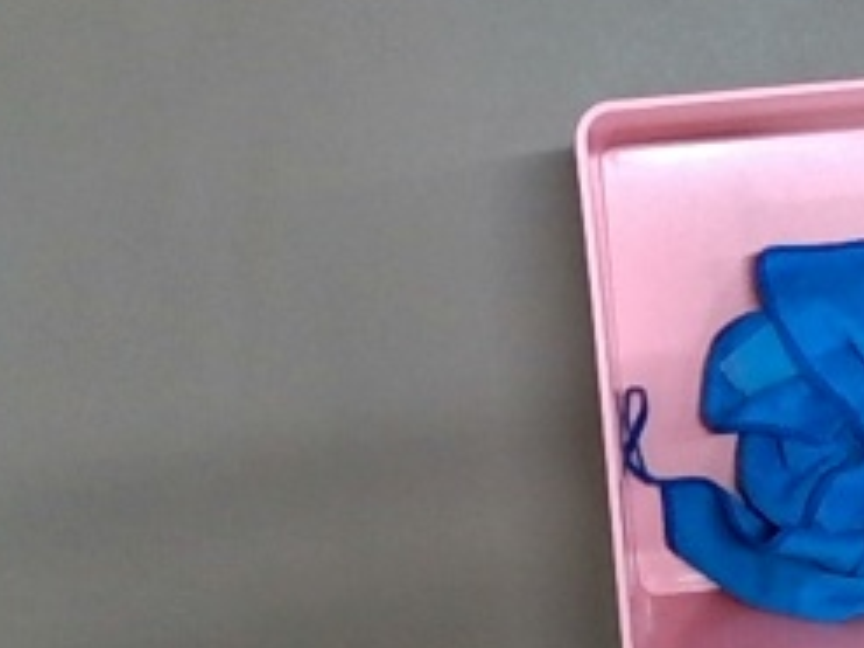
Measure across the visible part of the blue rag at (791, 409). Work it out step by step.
True size ≈ 16.6 cm
Opposite edges: (786, 610), (796, 246)
Size in the image = sqrt((796 - 786)^2 + (610 - 246)^2) = 364 px
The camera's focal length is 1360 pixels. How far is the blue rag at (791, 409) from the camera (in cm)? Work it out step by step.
Depth = focal length * true size / size in the image = 1360 * 16.6 / 364 = 62.0 cm
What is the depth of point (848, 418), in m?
0.61
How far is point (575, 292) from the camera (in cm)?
64.5
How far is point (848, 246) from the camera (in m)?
0.63
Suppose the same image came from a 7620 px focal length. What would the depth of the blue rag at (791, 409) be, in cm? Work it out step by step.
Depth = focal length * true size / size in the image = 7620 * 16.6 / 364 = 347.5 cm
